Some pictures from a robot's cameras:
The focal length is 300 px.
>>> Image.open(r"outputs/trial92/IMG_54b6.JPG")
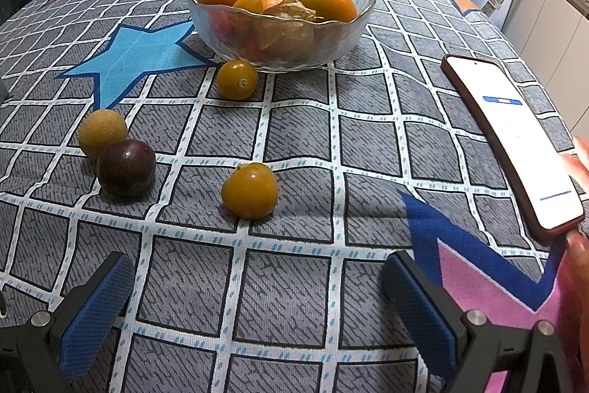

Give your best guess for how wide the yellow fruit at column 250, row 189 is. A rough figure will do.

approx. 22 mm

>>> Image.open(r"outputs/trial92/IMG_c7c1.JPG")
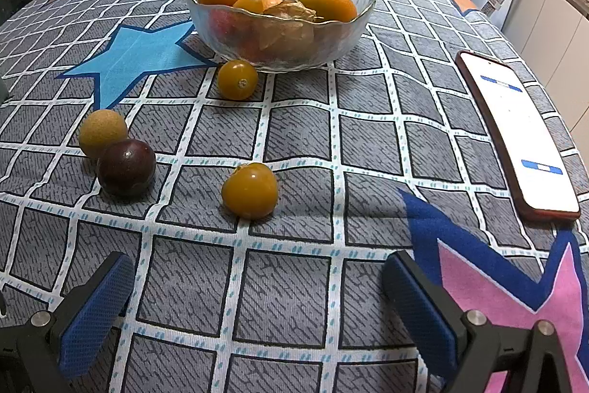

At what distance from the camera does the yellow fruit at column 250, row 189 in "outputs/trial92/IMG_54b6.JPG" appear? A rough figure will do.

approx. 112 mm

